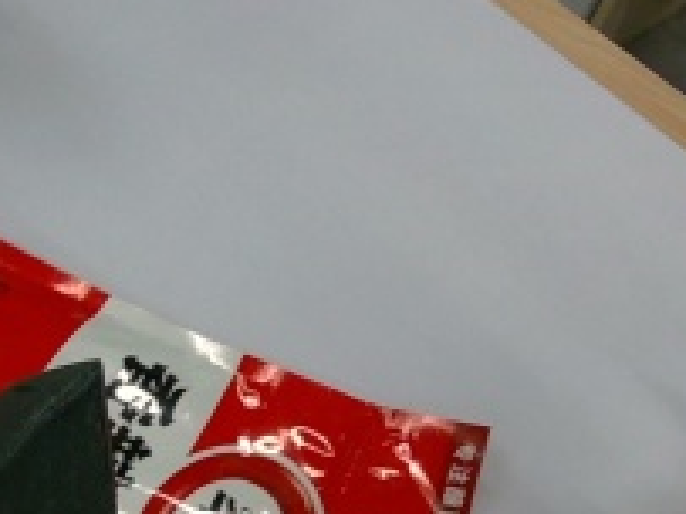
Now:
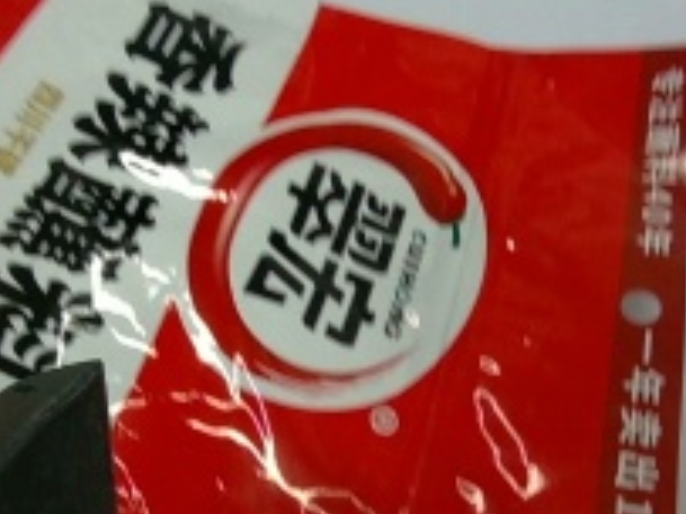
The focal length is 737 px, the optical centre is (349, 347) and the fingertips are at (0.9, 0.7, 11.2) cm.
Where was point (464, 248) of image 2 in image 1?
out of view
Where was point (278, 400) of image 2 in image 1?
out of view
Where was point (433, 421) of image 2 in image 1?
out of view
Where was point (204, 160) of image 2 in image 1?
[145, 481]
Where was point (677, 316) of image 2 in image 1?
out of view
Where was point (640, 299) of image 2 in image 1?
out of view
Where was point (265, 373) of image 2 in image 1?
out of view
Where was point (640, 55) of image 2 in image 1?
[452, 427]
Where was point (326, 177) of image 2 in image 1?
[225, 500]
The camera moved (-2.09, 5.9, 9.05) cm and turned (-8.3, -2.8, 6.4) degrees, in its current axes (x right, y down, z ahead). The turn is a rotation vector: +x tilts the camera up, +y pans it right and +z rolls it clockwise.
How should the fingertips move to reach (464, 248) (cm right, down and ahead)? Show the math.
Same point in image 1: out of view, so can't triangulate
Depth ~ 16.3 cm
Right of the camera = (x - centre x) * depth / focal length = (464 - 349) * 16.3 / 737 = 2.5 cm
Down from the camera = (y - centre y) * depth / focal length = (248 - 347) * 16.3 / 737 = -2.2 cm
Offset = (right, down, depth) - fingertips = (2.5, -2.2, 16.3) - (0.9, 0.7, 11.2) = (1.6, -2.9, 5.1) cm
Between the fingers? no
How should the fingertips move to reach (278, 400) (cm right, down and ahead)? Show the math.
Same point in image 1: out of view, so can't triangulate
Depth ~ 14.0 cm
Right of the camera = (x - centre x) * depth / focal length = (278 - 349) * 14.0 / 737 = -1.3 cm
Down from the camera = (y - centre y) * depth / focal length = (400 - 347) * 14.0 / 737 = 1.0 cm
Offset = (right, down, depth) - fingertips = (-1.3, 1.0, 14.0) - (0.9, 0.7, 11.2) = (-2.2, 0.3, 2.8) cm
Between the fingers? no
